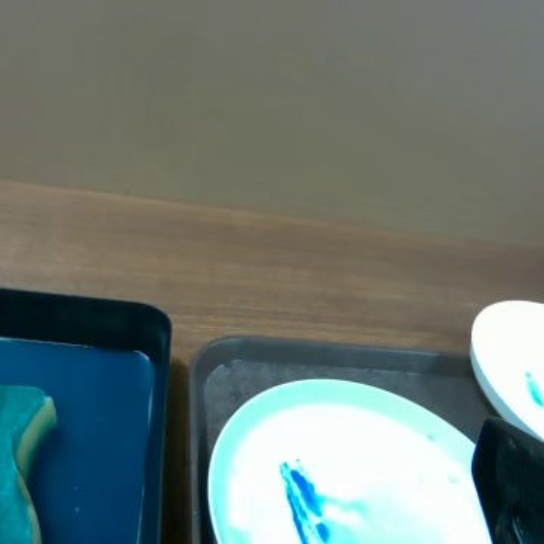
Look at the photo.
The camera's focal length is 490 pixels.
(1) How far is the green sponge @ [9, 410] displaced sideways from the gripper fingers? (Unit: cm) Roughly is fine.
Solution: Roughly 12 cm left for the green sponge @ [9, 410].
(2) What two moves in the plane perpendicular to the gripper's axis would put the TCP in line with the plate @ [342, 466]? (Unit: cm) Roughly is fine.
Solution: The alignment correction needed for the plate @ [342, 466] in the gripper's frame is 7 cm right and 17 cm down.
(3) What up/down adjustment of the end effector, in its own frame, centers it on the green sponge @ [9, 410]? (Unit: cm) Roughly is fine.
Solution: For the arm to point straight at the green sponge @ [9, 410], its up/down shift in gripper coordinates is 11 cm down.
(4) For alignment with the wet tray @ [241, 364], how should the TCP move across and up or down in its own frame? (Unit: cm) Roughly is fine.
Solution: To line the gripper up with the wet tray @ [241, 364] in its own frame, it should move 1 cm right and 15 cm down.
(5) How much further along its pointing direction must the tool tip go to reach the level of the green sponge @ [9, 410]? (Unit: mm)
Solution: 130 mm in the pointing direction.
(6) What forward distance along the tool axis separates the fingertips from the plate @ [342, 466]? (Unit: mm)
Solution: 148 mm more.
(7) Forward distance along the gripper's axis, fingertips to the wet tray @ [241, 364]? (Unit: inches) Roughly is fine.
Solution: Estimated 9 in.
